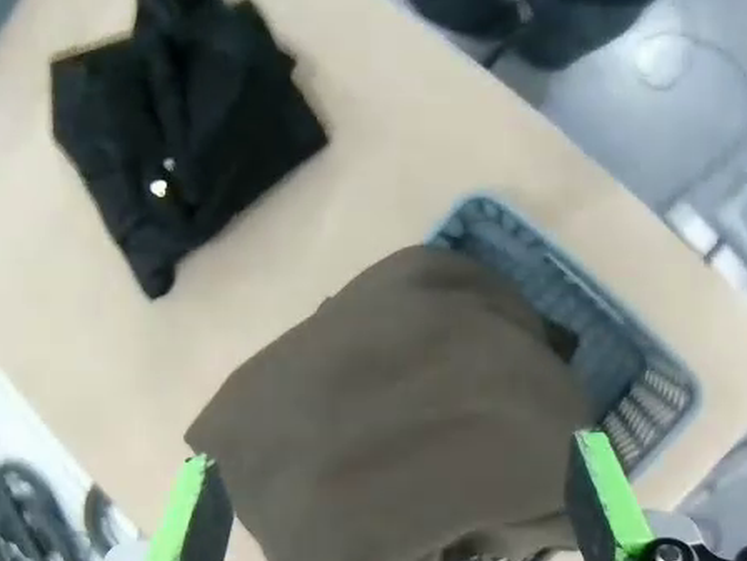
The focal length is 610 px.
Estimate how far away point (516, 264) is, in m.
0.519
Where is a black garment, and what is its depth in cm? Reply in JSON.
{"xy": [180, 119], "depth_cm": 47.0}
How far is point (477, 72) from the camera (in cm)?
50.9
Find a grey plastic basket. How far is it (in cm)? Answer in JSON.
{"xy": [644, 391], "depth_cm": 48.5}
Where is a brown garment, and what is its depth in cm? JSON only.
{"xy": [396, 433], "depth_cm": 33.3}
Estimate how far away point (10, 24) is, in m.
0.564
